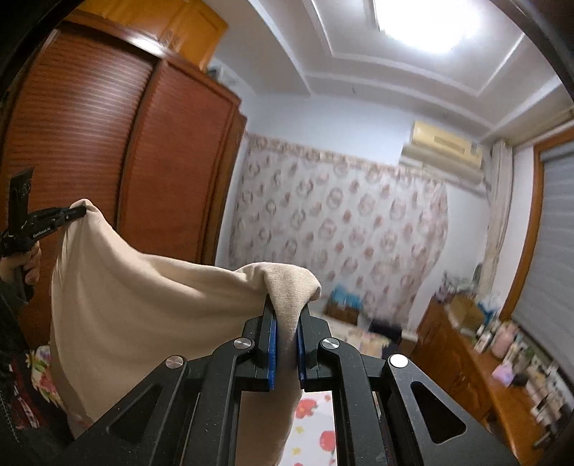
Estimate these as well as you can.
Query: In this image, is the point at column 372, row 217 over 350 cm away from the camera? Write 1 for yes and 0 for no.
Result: 0
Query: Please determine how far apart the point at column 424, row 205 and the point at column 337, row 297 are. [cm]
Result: about 120.2 cm
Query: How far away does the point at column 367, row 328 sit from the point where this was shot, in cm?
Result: about 191.9 cm
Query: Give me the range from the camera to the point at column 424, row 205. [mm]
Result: about 1747 mm
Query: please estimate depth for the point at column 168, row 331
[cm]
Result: about 12.3 cm
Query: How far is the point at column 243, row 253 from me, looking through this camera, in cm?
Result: about 244.7 cm
